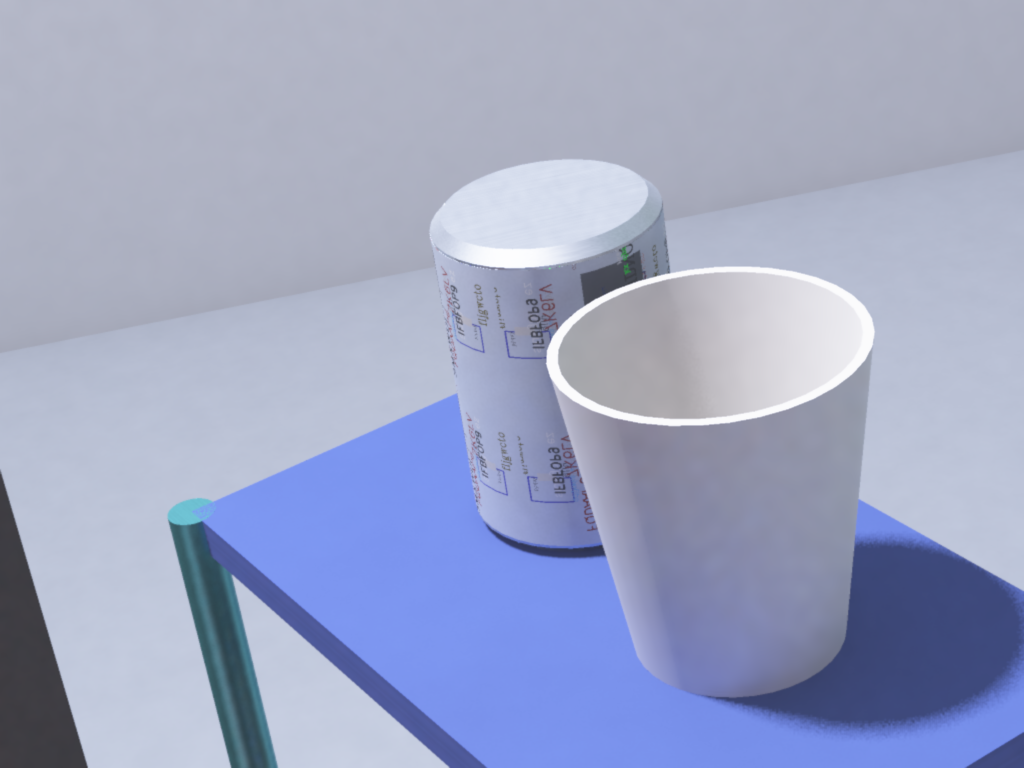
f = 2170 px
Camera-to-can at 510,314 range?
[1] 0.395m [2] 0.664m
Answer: [2]
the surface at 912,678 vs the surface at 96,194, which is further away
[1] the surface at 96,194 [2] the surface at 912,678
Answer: [1]
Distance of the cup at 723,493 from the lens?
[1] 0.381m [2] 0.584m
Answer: [2]
